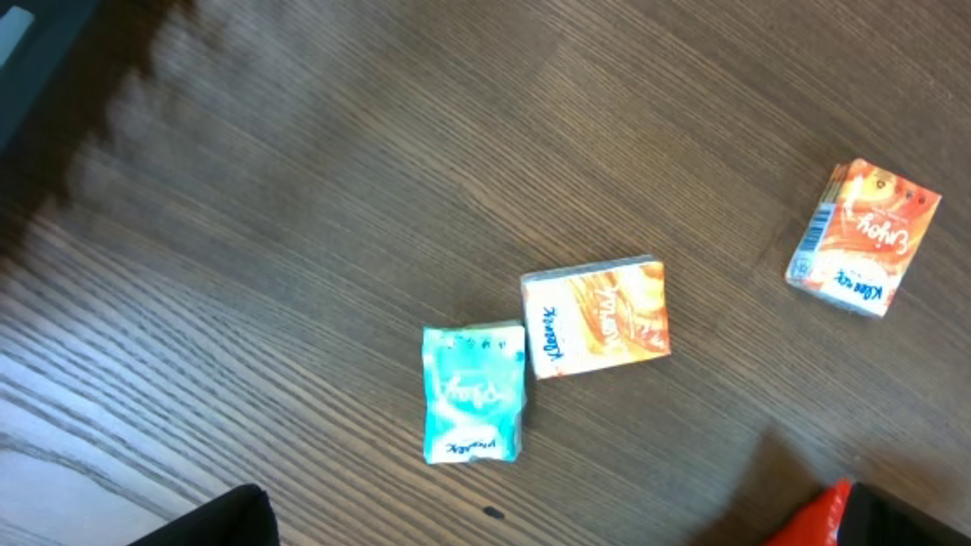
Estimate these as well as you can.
Placing cropped thumbnails of the packet @ (475, 360) and the barcode side by side in their original left-to-right order, which would be at the right end, the packet @ (475, 360) or the barcode?
The barcode.
Hit the barcode from its left side, as seen in the image: would it move toward the picture's middle?
No.
